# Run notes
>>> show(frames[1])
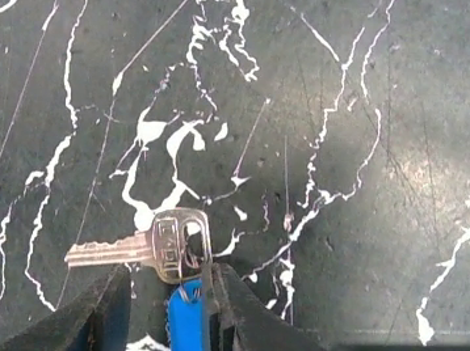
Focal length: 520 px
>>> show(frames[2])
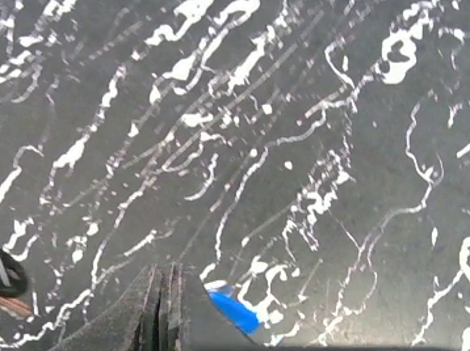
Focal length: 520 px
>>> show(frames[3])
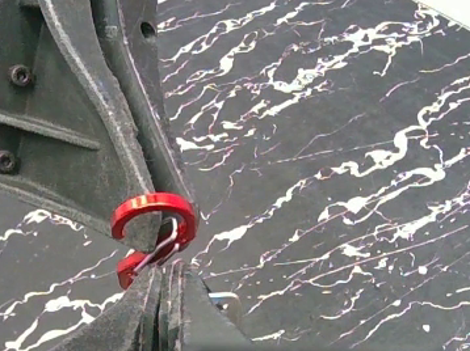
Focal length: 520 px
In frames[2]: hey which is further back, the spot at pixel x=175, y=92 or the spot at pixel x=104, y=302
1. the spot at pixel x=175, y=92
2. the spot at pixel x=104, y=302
1. the spot at pixel x=175, y=92
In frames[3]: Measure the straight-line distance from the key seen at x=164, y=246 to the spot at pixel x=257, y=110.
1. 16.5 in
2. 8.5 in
1. 16.5 in
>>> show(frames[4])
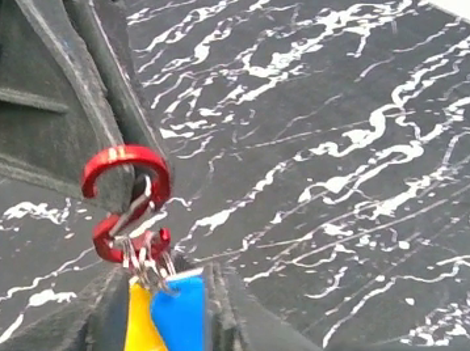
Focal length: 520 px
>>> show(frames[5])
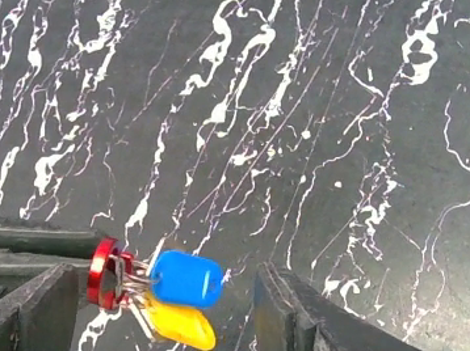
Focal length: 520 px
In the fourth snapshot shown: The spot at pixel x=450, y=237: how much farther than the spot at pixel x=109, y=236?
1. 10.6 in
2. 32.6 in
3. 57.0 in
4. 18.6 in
1. 10.6 in
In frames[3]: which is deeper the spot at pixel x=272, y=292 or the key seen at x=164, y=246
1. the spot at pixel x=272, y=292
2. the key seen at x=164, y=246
1. the spot at pixel x=272, y=292
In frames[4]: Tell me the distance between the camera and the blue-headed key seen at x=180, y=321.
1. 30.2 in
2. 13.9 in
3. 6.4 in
3. 6.4 in
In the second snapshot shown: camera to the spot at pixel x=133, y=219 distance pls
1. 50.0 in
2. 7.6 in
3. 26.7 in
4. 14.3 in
4. 14.3 in
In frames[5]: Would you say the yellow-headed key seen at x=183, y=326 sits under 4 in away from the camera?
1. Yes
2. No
2. No
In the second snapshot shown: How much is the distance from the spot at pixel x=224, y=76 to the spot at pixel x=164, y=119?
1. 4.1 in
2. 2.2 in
2. 2.2 in
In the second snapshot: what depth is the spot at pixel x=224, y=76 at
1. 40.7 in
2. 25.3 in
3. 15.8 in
3. 15.8 in
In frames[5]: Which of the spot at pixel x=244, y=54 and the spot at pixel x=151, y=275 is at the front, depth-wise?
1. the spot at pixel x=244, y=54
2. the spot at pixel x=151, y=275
2. the spot at pixel x=151, y=275
